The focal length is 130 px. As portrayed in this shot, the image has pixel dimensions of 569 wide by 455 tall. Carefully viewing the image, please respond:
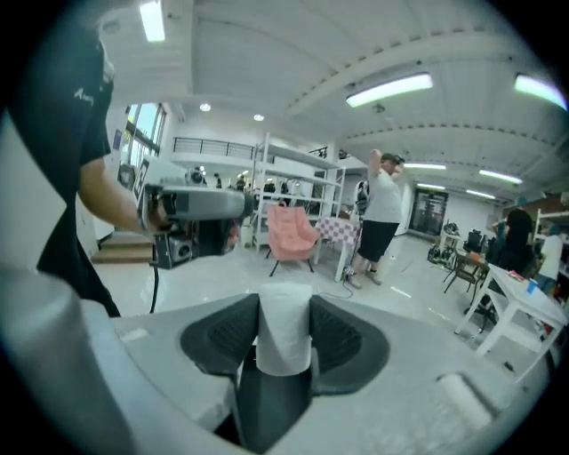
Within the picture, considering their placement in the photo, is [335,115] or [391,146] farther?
[391,146]

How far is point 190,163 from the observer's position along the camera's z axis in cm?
622.3

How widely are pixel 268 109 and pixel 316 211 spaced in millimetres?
4175

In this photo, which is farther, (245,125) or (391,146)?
(245,125)

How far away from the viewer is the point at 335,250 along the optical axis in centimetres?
287.9

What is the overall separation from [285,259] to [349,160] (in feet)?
18.73

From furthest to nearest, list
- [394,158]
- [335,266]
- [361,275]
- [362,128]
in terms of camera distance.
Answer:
[362,128], [335,266], [361,275], [394,158]

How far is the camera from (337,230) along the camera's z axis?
66.75 inches

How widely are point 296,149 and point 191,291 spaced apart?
271.1 cm

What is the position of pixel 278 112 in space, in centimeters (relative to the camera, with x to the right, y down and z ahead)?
(-13.8, -264.1, 250.5)

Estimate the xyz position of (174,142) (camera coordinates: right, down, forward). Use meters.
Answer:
(-5.978, -4.636, 5.317)

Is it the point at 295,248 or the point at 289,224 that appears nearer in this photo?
the point at 295,248

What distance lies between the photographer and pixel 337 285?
163.3 cm

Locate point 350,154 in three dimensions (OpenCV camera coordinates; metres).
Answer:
(2.313, -2.587, 4.081)

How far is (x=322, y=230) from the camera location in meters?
1.97

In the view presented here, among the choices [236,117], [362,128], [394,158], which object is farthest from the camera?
[236,117]

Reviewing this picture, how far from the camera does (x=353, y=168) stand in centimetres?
525.1

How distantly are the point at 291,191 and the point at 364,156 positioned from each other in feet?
11.37

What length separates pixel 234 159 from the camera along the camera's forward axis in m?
7.22

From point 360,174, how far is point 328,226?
5.47 metres

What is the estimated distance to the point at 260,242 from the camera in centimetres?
247.1

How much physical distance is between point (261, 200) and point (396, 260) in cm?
316.6

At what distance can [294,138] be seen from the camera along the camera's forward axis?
7.00 metres
